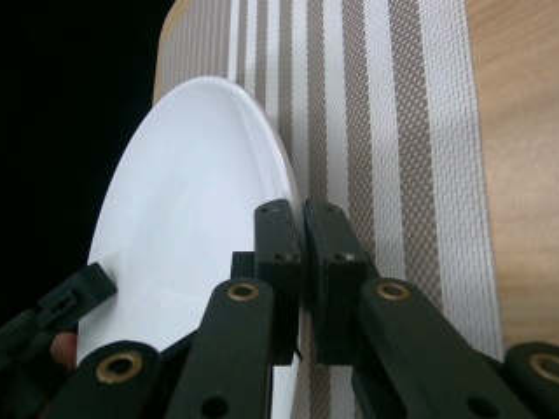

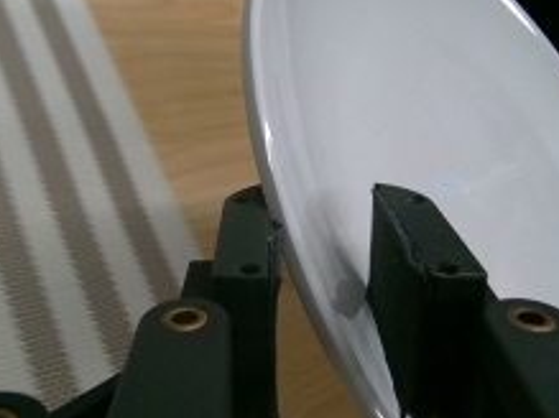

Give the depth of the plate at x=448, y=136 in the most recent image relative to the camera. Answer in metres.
0.201 m
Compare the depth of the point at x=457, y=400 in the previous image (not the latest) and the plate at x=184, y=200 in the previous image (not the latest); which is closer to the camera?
the point at x=457, y=400 in the previous image (not the latest)
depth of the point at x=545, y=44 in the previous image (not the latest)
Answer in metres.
0.093 m
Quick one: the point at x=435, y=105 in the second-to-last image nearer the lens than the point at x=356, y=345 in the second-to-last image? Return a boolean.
false
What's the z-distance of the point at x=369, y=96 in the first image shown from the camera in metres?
0.139 m
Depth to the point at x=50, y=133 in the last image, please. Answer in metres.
0.205 m
